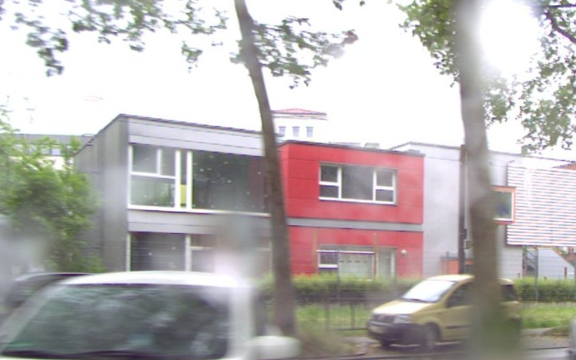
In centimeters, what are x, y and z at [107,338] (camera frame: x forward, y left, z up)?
(455, 121, -102)

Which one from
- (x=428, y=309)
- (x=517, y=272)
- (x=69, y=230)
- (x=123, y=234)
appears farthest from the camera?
(x=517, y=272)

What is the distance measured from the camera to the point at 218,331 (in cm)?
486

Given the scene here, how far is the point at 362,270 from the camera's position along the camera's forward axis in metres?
31.1

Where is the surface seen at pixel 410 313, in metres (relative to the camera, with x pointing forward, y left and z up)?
(13.27, -2.46, -2.54)

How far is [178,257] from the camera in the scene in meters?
35.7

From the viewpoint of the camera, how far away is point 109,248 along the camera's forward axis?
94.9 feet

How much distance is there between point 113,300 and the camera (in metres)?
4.66

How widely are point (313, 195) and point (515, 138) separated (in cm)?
993

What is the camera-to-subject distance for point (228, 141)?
101ft

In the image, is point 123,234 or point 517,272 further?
point 517,272

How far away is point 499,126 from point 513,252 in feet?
101

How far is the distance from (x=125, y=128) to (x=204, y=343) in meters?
25.0

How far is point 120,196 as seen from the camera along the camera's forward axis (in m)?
28.4

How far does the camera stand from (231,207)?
3056 centimetres

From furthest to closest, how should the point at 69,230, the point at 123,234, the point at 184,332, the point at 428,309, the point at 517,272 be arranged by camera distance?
1. the point at 517,272
2. the point at 123,234
3. the point at 69,230
4. the point at 428,309
5. the point at 184,332

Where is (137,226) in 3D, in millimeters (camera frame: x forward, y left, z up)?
(28605, 6217, -1883)

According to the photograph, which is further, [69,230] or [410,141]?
[410,141]

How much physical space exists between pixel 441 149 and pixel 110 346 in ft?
98.0

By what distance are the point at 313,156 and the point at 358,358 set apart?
60.5 ft

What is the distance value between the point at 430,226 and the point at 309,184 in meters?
6.90

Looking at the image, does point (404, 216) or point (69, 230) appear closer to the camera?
point (69, 230)

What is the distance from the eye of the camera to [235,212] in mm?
30743
